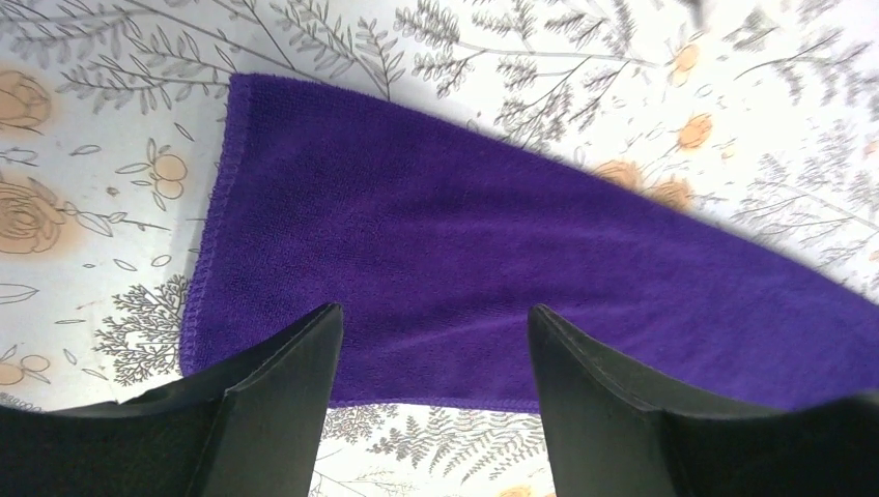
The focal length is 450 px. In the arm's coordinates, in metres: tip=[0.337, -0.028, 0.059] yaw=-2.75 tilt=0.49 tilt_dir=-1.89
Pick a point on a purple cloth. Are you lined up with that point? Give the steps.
Purple cloth: at (383, 214)
Going straight down, the gripper lands at: (393, 239)
Offset right in the picture ≈ -0.004 m
Offset up in the picture ≈ 0.012 m
Picture right, in the arm's axes = (cos(yaw), sin(yaw)) = (cos(-2.75), sin(-2.75)) = (-0.924, -0.382)
Picture up, in the arm's axes = (-sin(yaw), cos(yaw)) = (0.382, -0.924)
Move = offset right × picture right + offset up × picture up = -0.004 × (-0.924, -0.382) + 0.012 × (0.382, -0.924) = (0.008, -0.010) m
Goal = tip + move = (0.337, -0.028) + (0.008, -0.010) = (0.345, -0.038) m
Length of the move = √(0.008² + (-0.010)²) = 0.013 m
Lined up (within 0.02 m)? 0.013 < 0.02, so yes
